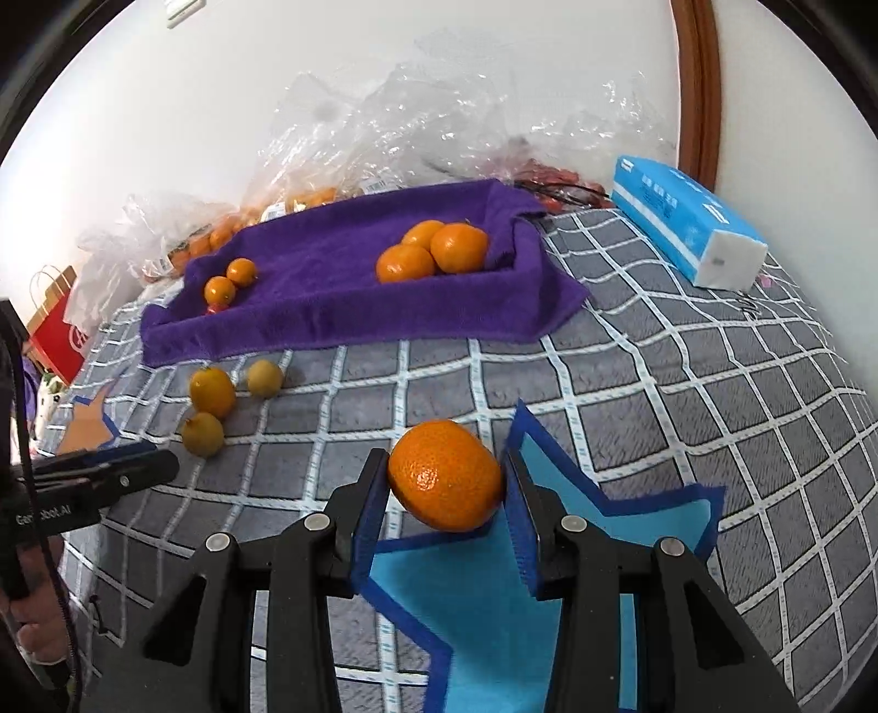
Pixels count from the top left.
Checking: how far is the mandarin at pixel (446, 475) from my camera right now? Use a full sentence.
The estimated depth of the mandarin at pixel (446, 475) from the camera is 9.9cm.
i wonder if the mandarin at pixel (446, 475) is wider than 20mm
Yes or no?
yes
